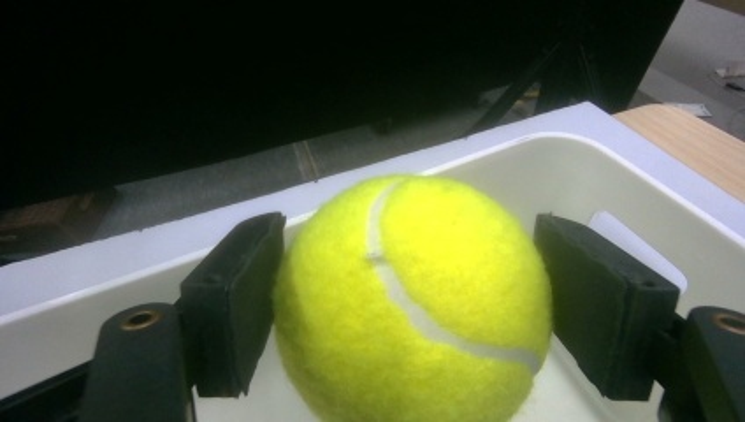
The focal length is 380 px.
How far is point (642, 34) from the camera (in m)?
1.017
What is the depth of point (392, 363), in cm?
7.0
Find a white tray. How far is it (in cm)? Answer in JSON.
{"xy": [528, 166], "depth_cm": 16.0}
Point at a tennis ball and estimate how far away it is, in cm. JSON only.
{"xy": [413, 298], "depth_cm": 7.1}
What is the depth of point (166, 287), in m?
0.123
